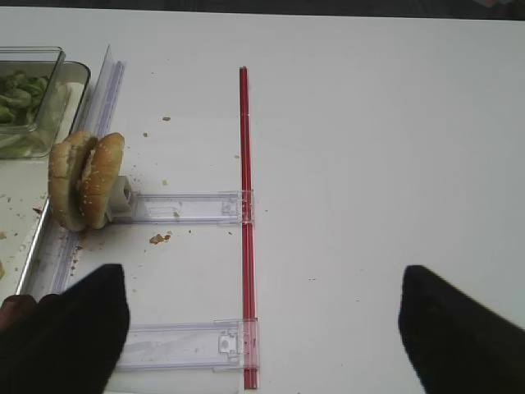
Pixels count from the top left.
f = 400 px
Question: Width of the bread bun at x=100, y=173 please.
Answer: Side to side, the width of the bread bun at x=100, y=173 is about 28 mm.

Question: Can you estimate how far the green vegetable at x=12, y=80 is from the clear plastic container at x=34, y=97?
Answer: Going straight from the clear plastic container at x=34, y=97 to the green vegetable at x=12, y=80 covers 40 mm.

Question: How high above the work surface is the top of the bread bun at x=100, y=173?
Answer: Measured up from the work surface, the highest point of the bread bun at x=100, y=173 is at 84 mm.

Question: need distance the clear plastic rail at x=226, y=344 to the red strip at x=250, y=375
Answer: The straight-line distance between the clear plastic rail at x=226, y=344 and the red strip at x=250, y=375 is 30 mm.

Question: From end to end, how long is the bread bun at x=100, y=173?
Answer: The estimate for the length of the bread bun at x=100, y=173 is 78 mm.

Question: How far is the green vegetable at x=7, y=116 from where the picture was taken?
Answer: The green vegetable at x=7, y=116 lies at roughly 427 mm from the camera.

